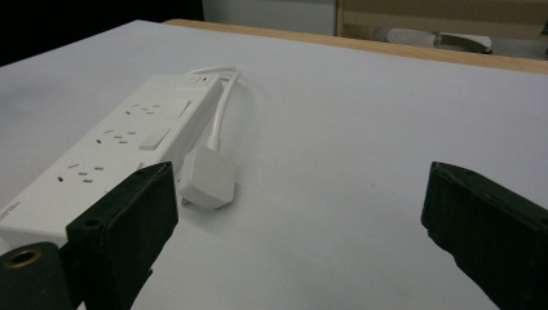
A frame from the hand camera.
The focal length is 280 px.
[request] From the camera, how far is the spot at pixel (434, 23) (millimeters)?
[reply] 1230 millimeters
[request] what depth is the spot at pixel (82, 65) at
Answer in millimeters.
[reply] 445 millimeters
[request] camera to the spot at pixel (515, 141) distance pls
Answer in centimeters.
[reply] 22.2 centimeters
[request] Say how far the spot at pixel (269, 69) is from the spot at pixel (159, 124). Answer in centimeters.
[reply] 17.9 centimeters
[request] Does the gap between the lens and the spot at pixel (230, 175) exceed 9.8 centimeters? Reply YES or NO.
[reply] YES
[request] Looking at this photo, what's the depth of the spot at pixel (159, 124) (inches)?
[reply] 9.6 inches
